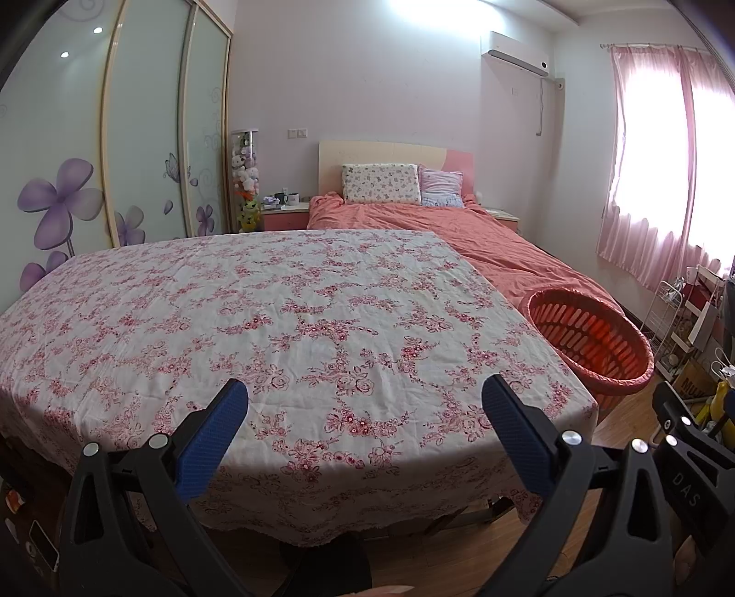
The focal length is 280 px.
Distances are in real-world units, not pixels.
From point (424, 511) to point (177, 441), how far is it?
0.890 feet

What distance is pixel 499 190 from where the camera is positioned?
2.72 m

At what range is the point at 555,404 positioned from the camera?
8.74 inches

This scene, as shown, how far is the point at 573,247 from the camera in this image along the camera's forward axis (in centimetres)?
243.9

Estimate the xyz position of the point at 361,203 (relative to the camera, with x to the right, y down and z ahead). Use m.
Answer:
(-0.044, -0.798, 2.252)

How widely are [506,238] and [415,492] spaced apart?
1830 millimetres

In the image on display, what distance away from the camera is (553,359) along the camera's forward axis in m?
0.28

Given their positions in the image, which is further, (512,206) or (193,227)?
(512,206)

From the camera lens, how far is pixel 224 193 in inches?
88.76

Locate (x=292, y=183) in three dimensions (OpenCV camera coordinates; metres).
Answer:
(-0.693, -1.082, 2.432)

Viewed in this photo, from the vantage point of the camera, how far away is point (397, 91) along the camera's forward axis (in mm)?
2118

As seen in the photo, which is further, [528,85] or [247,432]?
[528,85]

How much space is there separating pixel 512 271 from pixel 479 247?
0.34 meters

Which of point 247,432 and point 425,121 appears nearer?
point 247,432

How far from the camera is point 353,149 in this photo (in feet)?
7.49

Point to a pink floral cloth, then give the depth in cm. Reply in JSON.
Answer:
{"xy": [285, 322], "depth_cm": 32.8}

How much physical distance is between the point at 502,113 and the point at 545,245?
161.6cm

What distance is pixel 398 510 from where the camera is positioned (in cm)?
22.0
